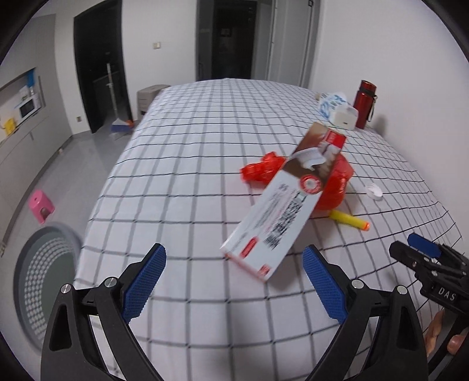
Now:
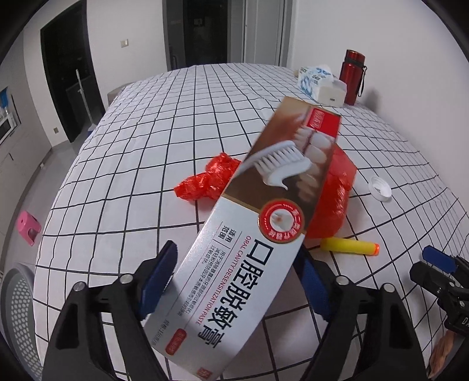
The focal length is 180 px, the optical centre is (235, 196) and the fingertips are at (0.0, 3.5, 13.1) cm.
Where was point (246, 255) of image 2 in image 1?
[293, 198]
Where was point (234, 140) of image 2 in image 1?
[270, 147]
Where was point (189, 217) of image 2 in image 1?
[245, 190]
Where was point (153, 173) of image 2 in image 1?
[213, 161]
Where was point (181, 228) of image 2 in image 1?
[239, 197]
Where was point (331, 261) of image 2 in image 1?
[335, 227]
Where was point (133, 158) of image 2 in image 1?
[193, 149]
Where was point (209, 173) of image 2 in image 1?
[264, 163]
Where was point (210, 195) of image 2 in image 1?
[262, 177]
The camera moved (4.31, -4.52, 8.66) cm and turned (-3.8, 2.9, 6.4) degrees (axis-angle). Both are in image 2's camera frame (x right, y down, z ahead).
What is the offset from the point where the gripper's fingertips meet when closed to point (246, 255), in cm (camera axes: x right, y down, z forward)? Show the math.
Match in image 1: (293, 198)
Lens distortion: small
With the camera's turn undone = (293, 198) rotated by (3.8, -2.9, -6.4) degrees = (282, 180)
Shift in y = 180 - 255 = -75 px
Pixels from centre = 180 - 196 = -16 px
Depth = (focal length * move down - pixels from centre * move ahead) / shift = (180 * (-4.52) - (-16) * 8.66) / (-75) = (-813.6 - (-138.56)) / (-75) = -675.04 / (-75) = 9.0 cm
Right of the camera: about 0.6 cm
Down from the camera: about 3.1 cm
Offset = (right, down, depth) - fingertips = (0.6, 3.1, 9.0) - (0.0, 3.5, 13.1) = (0.6, -0.4, -4.1) cm
Between the fingers? maybe
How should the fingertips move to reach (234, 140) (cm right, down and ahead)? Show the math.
Match in image 1: (270, 147)
Lens distortion: too large to triangulate
Depth by eye: about 25.0 cm
Right of the camera = (x - centre x) * depth / focal length = (234 - 235) * 25.0 / 180 = -0.1 cm
Down from the camera = (y - centre y) * depth / focal length = (140 - 196) * 25.0 / 180 = -7.8 cm
Offset = (right, down, depth) - fingertips = (-0.1, -7.8, 25.0) - (0.0, 3.5, 13.1) = (-0.1, -11.3, 11.9) cm
Between the fingers? no
